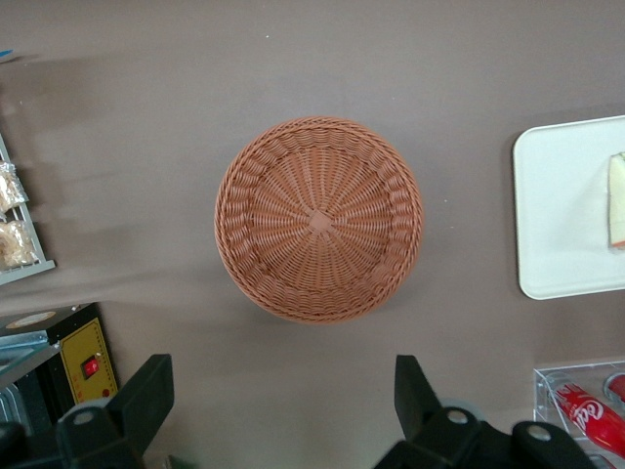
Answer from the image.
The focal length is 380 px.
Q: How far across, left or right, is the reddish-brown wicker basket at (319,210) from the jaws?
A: right: 2.2 centimetres
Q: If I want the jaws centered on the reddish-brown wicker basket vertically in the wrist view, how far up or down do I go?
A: up: 2.7 centimetres
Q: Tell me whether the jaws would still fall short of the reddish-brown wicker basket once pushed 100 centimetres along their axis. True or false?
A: false
